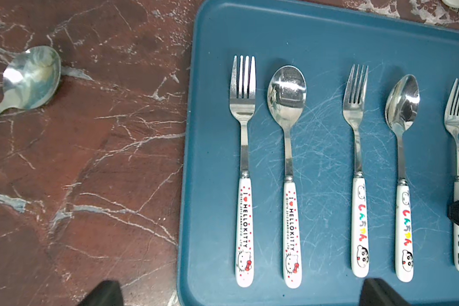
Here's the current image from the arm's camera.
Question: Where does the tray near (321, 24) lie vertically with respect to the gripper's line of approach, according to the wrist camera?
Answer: 0.041 m up

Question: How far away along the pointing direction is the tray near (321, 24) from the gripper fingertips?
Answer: approximately 0.241 m

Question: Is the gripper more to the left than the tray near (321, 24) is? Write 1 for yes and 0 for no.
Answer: 1

